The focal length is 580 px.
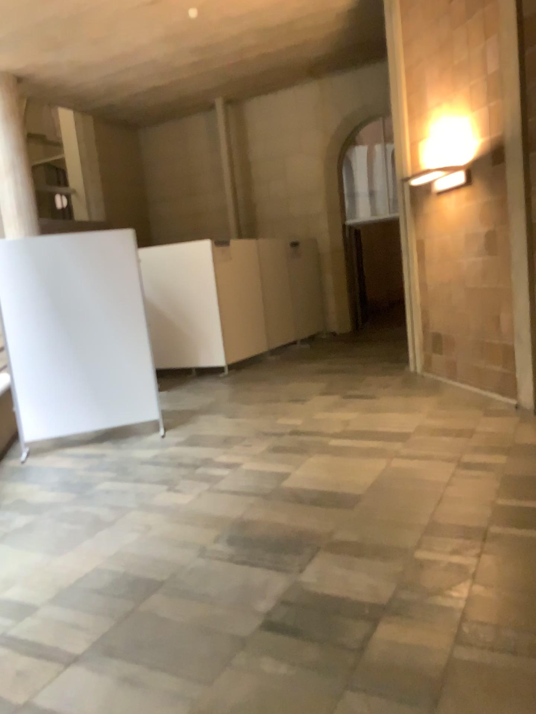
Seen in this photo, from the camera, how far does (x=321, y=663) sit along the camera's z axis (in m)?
2.14

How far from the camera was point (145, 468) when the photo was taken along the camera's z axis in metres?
4.54

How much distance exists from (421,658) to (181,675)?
0.88 m

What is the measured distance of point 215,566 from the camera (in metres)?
2.93

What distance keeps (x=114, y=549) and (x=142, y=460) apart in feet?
5.11

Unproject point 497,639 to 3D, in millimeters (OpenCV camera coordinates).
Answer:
(854, 1065, 2186)

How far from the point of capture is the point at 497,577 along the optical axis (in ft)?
8.43

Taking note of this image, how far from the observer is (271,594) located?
103 inches

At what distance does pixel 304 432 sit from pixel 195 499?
140 centimetres

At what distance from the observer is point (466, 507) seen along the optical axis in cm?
330

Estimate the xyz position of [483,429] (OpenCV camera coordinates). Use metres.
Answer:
(1.68, 0.59, 4.57)

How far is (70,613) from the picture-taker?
2635 millimetres

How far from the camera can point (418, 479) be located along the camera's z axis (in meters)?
3.78

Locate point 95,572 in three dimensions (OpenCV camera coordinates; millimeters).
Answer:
(-894, 1114, 2994)

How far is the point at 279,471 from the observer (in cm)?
417

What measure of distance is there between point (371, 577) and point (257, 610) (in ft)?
1.83
